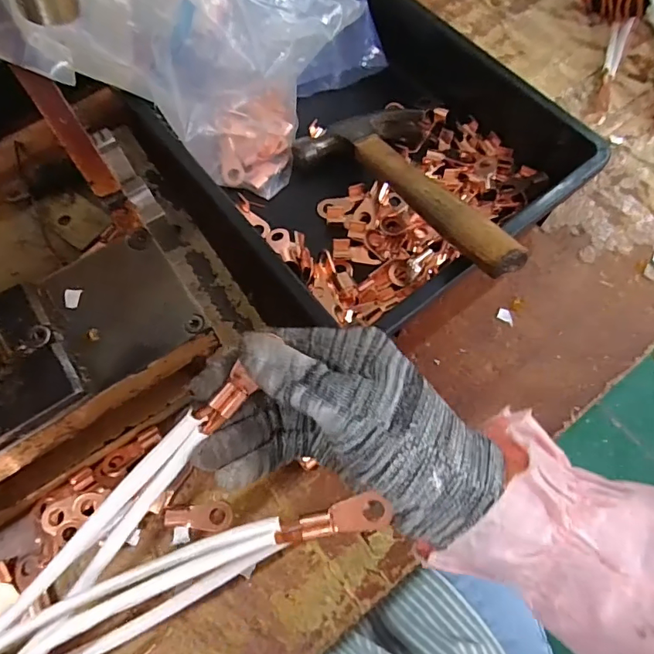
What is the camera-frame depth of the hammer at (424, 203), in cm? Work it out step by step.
Edge pixels: (295, 139), (521, 267)
True size across the view ≈ 18.9 cm
Size in the image = √((521 - 295)² + (267 - 139)²) = 260 px
Focal length ≈ 490 px
Distance from the camera = focal length · true size / size in the image = 490 · 18.9 / 260 = 35.6 cm
